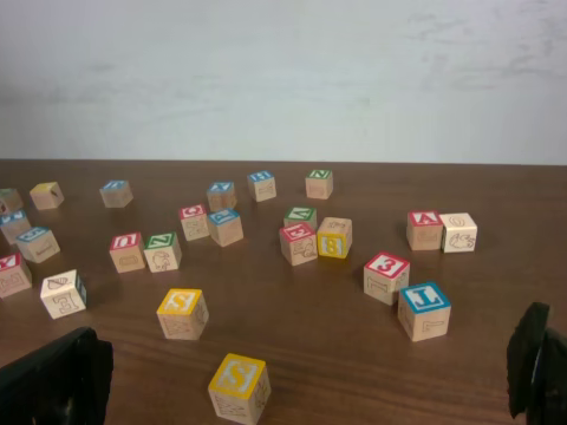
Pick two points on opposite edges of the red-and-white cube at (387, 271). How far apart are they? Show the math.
Real span ~ 4.1 cm
Edge pixels: (375, 298), (395, 256)
Apparent span = sqrt((395 - 375)**2 + (298 - 256)**2) = 47 px
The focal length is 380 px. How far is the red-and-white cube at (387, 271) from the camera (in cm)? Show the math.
Depth = focal length * real span / apparent span = 380 * 4.1 / 47 = 33.1 cm
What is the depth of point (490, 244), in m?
0.403
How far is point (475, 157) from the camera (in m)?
0.577
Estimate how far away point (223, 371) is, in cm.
26.0
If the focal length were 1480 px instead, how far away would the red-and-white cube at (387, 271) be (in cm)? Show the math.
Depth = focal length * real span / apparent span = 1480 * 4.1 / 47 = 129.1 cm
